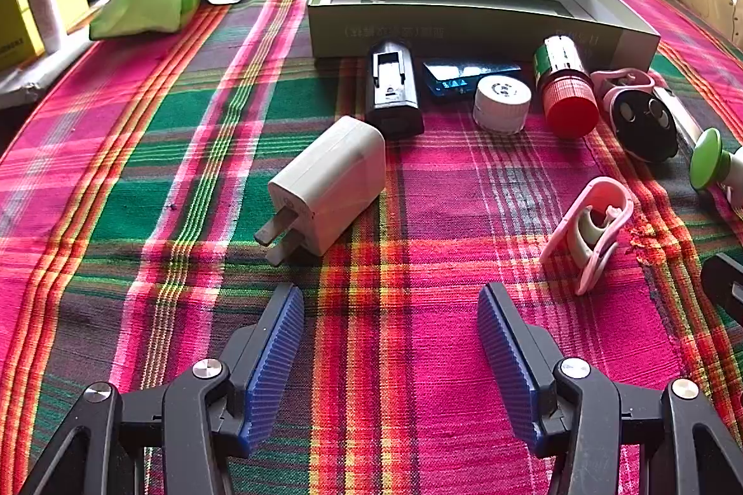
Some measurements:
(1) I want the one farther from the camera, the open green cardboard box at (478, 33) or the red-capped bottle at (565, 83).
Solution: Between the open green cardboard box at (478, 33) and the red-capped bottle at (565, 83), the object deeper in the scene is the open green cardboard box.
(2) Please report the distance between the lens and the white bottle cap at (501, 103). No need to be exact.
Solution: The white bottle cap at (501, 103) lies at roughly 17 centimeters from the camera.
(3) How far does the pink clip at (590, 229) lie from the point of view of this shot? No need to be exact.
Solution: The pink clip at (590, 229) has a depth from the camera of 13 centimeters.
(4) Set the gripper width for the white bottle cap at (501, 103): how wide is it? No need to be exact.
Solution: The span of the white bottle cap at (501, 103) from edge to edge is 3 centimeters.
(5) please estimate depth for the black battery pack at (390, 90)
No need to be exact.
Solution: In this image, the depth of the black battery pack at (390, 90) is roughly 18 centimeters.
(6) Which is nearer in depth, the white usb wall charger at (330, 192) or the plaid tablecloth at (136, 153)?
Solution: Looking at the white usb wall charger at (330, 192) and the plaid tablecloth at (136, 153), what sits nearer the lens is the white usb wall charger.
